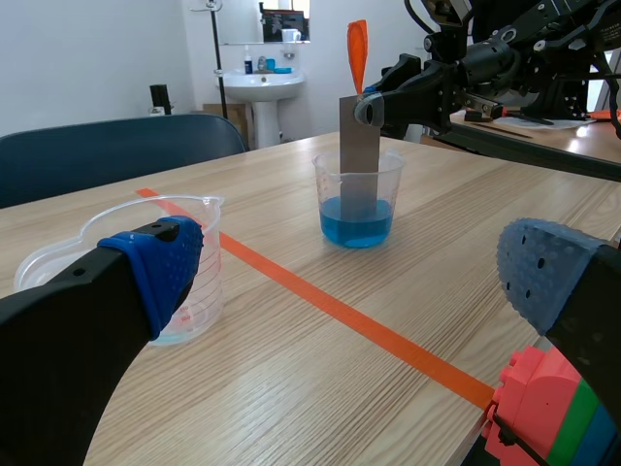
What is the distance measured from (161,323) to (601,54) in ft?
1.34

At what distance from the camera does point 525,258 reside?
0.321 ft

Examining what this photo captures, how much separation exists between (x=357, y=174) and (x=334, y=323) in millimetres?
145

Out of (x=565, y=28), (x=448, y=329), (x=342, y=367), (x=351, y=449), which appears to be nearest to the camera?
(x=351, y=449)

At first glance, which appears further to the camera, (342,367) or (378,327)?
(378,327)

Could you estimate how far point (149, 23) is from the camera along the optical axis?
7.096 feet

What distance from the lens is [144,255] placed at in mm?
87

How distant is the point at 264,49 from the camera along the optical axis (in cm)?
258.1

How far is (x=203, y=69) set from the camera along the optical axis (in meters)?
2.47

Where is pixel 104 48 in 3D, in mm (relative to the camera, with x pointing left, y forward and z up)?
(1093, 1970, 1002)

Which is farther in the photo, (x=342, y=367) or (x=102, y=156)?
(x=102, y=156)

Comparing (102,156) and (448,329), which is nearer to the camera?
(448,329)

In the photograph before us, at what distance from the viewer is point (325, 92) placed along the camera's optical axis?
2731 millimetres

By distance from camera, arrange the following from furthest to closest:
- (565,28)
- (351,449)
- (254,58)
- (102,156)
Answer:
1. (254,58)
2. (102,156)
3. (565,28)
4. (351,449)

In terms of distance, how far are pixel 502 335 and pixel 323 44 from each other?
269.8cm

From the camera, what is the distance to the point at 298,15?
2576 mm

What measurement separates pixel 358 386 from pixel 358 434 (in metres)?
0.03

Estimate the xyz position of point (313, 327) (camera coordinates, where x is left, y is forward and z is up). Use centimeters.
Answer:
(0.0, 28.8, -6.6)

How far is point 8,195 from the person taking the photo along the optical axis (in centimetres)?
55.2

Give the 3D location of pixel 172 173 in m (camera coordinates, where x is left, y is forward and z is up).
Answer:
(0.241, 0.647, 0.113)

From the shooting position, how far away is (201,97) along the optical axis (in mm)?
2569

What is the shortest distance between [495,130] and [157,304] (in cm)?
99.7

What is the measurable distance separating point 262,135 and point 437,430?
2.67 metres
